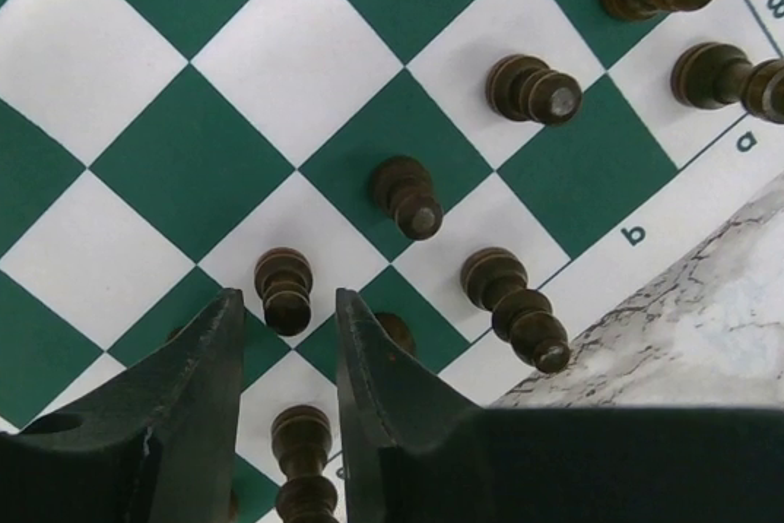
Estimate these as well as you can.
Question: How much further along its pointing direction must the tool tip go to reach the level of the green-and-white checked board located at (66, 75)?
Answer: 41 millimetres

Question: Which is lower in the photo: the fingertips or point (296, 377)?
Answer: point (296, 377)

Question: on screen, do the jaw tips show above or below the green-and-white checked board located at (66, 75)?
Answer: below

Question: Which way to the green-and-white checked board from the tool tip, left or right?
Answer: left

